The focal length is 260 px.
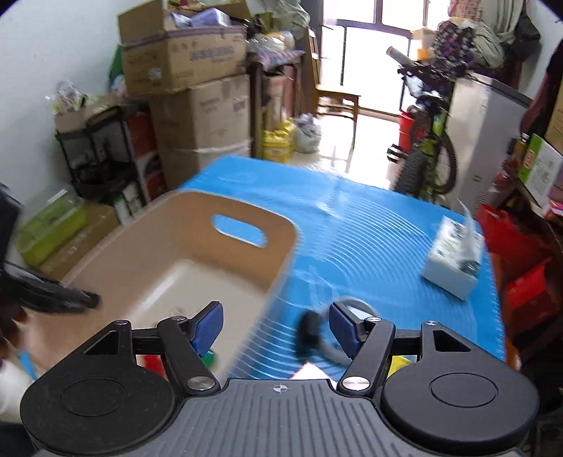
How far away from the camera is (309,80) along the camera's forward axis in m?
1.657

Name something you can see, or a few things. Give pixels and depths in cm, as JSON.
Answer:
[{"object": "white tissue box", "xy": [454, 263], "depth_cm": 33.3}]

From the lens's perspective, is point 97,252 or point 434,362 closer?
point 434,362

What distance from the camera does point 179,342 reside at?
0.077 m

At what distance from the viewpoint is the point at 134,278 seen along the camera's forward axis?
31.3cm

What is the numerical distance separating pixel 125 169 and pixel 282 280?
3.481 feet

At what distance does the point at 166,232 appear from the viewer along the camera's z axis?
34.8 cm

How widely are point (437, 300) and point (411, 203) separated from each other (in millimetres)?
266

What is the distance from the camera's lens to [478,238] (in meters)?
0.380

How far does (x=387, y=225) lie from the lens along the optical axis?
0.477 meters

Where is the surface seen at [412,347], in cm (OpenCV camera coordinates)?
(4.8, 3.6, 8.2)

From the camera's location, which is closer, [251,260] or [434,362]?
[434,362]

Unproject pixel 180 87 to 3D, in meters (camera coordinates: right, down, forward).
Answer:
(-0.338, -0.544, 0.729)

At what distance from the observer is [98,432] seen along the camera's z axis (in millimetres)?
33

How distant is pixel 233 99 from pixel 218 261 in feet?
2.981

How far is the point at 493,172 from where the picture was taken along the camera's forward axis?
3.266 ft

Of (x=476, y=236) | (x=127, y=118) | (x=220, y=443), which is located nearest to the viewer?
(x=220, y=443)

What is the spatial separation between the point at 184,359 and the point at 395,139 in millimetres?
2527
